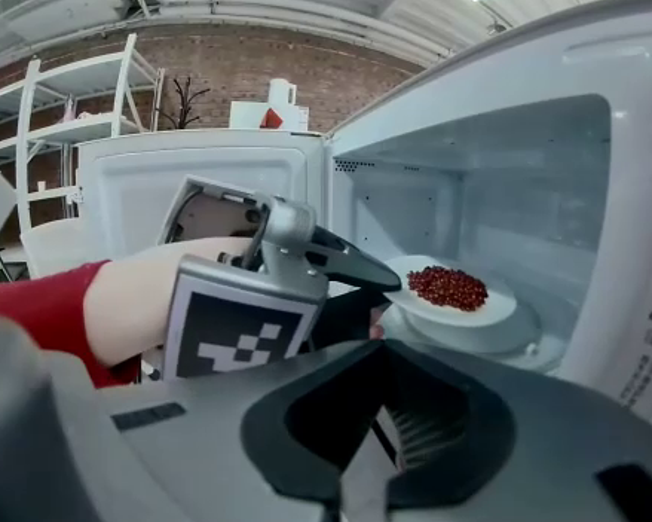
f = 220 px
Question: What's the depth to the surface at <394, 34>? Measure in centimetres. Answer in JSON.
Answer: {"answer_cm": 129.4}

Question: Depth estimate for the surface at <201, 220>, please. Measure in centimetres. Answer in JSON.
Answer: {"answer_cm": 14.3}

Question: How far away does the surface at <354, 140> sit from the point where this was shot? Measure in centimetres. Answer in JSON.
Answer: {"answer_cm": 17.6}

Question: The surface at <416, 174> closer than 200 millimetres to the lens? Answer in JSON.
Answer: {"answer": false}

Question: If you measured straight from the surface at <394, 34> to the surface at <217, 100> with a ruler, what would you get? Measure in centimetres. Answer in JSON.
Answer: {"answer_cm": 164.3}

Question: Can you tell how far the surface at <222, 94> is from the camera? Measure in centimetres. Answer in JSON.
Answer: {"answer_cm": 154.6}

